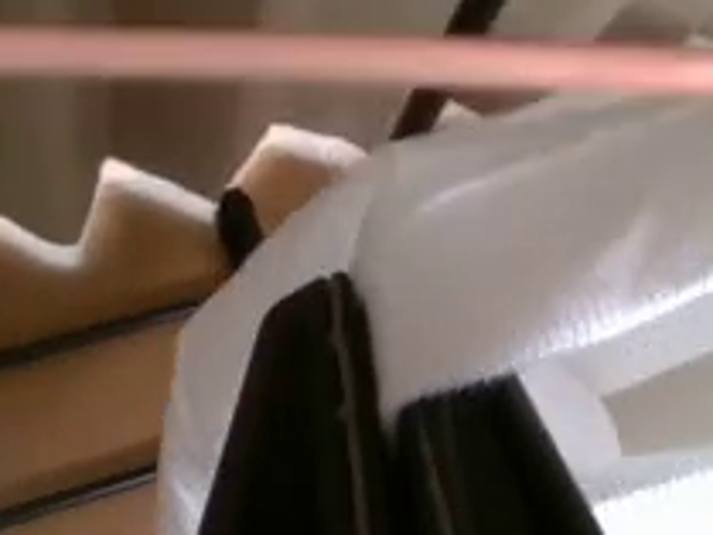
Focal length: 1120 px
* **true distance pixel (x=162, y=172) to pixel (x=80, y=359) (centimetres):** 22.2
* **pixel (x=46, y=359) range from camera (centimetres):** 117.2
* **pixel (x=5, y=155) camera depth (centimetres):** 104.4
* **Distance (pixel (x=46, y=359), pixel (x=5, y=155)) (centimetres):** 24.3
* **dist pixel (x=213, y=138) to pixel (x=127, y=161) (centimetres):** 10.8
* **pixel (x=80, y=359) observed depth (centimetres):** 118.0
* **pixel (x=162, y=172) camera depth (centimetres):** 118.4
